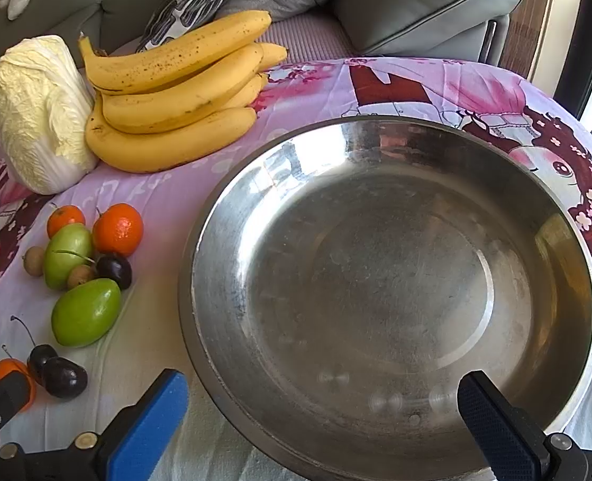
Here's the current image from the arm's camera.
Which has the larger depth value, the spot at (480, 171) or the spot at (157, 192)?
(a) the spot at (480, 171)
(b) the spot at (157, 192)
(b)

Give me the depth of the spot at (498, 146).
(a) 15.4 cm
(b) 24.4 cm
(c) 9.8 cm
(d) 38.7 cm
(b)

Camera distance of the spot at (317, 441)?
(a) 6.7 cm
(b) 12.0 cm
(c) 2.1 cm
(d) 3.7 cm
(b)

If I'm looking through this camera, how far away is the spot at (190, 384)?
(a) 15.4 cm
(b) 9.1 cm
(a)

